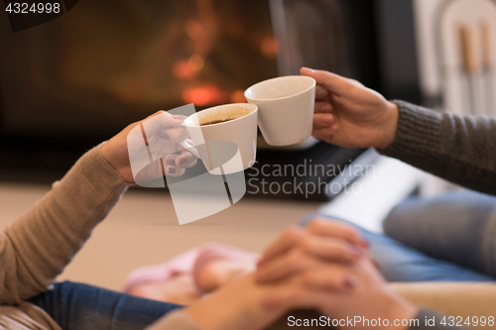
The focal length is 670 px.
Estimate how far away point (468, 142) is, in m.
1.024
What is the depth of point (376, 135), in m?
1.011
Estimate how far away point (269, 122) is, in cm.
83.5
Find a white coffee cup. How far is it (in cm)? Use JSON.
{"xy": [224, 135], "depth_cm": 77.2}
